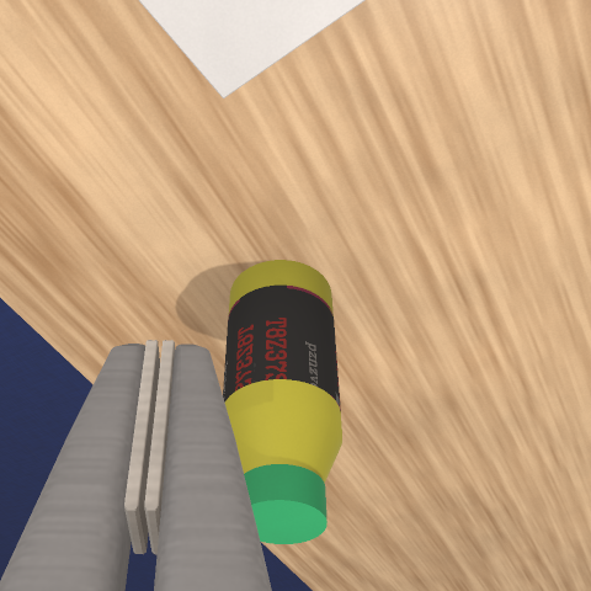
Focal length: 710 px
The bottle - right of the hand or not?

yes

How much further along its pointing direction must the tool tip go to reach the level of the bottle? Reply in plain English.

Roughly 91 mm.

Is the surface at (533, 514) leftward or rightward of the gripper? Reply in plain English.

Going by the photo, right.

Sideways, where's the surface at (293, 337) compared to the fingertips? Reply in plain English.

Should be 32 mm right.

